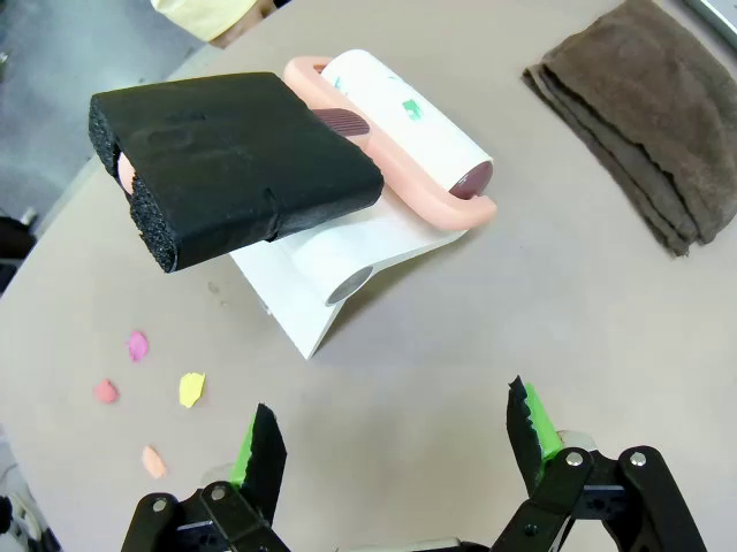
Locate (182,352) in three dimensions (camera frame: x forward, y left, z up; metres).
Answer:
(0.257, 0.130, -0.037)

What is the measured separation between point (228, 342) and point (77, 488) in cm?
20.5

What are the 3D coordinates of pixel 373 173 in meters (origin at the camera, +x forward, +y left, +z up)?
(0.148, 0.001, 0.046)

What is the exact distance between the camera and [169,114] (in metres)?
0.12

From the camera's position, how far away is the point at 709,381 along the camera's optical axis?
0.686ft

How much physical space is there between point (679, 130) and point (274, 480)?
0.32 metres

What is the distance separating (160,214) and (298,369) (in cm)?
16.3

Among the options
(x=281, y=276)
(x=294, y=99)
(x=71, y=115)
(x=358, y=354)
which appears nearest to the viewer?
(x=294, y=99)

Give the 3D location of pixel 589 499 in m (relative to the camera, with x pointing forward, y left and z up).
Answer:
(0.085, -0.052, -0.050)

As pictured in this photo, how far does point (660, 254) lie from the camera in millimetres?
223

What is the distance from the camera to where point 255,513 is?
8.3 cm

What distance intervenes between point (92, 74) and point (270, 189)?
3.814 feet

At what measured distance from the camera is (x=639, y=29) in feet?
0.75

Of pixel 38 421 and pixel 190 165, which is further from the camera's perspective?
pixel 38 421

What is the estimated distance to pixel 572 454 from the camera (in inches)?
3.54

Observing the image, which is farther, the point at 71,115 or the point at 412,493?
the point at 71,115

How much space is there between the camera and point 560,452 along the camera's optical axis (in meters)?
0.09

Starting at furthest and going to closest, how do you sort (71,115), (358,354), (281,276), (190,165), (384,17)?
(71,115)
(384,17)
(358,354)
(281,276)
(190,165)

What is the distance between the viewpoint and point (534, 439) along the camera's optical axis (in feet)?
0.34

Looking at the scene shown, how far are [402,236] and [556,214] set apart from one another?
0.399 feet

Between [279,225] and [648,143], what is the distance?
0.814 feet

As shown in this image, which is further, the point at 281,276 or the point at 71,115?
the point at 71,115

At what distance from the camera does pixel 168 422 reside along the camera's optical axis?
25.4 cm
